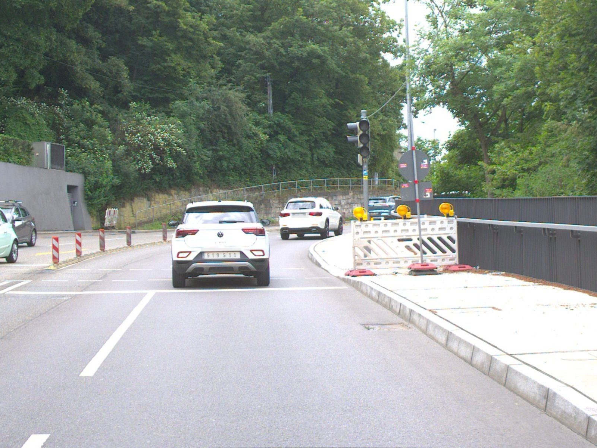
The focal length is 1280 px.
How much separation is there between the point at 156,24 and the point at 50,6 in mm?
15994

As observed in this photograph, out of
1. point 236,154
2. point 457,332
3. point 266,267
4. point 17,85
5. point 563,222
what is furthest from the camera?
point 236,154

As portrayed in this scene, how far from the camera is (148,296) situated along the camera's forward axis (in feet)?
70.1

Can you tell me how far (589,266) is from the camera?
17910 mm

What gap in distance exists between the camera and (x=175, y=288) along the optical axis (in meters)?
23.1

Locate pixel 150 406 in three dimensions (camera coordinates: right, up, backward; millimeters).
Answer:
(-1120, -1366, -9683)

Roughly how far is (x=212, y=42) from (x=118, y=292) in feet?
183

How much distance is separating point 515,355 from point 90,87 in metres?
63.4

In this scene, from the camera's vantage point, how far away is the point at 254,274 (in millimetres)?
22467

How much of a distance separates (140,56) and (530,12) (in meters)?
38.3

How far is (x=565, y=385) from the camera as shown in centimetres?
930

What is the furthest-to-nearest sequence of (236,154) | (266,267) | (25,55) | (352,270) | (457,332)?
(236,154) → (25,55) → (352,270) → (266,267) → (457,332)

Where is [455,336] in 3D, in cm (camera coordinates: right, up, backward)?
(162, -115, -1316)

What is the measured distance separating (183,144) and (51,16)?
32.6 feet

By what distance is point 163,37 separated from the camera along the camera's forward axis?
76.4 m

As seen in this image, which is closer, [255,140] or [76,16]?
[76,16]

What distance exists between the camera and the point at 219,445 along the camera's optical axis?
8227mm

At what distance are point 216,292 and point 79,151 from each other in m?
43.3

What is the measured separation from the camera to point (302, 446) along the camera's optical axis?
8060 millimetres

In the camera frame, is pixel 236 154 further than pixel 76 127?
Yes

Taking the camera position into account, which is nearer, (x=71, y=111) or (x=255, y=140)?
(x=71, y=111)

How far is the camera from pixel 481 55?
43.2 meters

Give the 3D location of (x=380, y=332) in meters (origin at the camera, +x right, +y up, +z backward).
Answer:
(0.96, -1.25, -14.89)
